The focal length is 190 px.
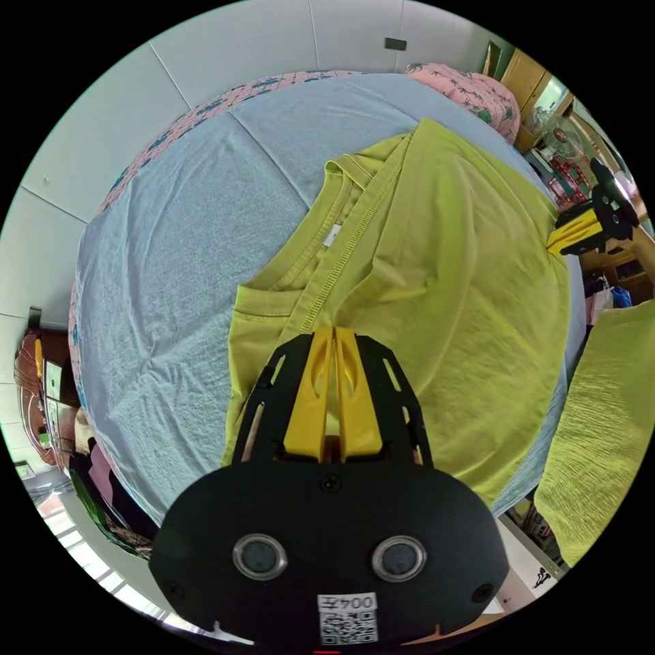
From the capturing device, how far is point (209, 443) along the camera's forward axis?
0.253 meters

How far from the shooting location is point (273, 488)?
0.144 feet

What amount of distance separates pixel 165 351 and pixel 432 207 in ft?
1.700

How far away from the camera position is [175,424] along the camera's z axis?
0.256 metres

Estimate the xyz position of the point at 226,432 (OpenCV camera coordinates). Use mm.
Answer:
(-159, 153, 247)

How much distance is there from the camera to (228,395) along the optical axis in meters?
0.257

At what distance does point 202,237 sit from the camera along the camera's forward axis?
0.273m

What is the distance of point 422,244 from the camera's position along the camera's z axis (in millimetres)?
252

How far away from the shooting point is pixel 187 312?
265 millimetres

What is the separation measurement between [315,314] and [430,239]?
0.210 m

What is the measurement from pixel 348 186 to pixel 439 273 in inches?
7.90

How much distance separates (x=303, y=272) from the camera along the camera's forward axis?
25.6 cm

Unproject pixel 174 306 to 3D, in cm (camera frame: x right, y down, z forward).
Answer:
(-27.0, -4.7, 26.7)

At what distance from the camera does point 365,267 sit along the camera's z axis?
10.01 inches

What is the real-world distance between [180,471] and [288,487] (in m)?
0.420

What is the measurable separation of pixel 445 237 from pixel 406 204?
0.267 ft

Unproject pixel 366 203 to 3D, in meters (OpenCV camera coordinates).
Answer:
(0.057, -0.201, 0.257)

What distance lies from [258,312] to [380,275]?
0.170 metres
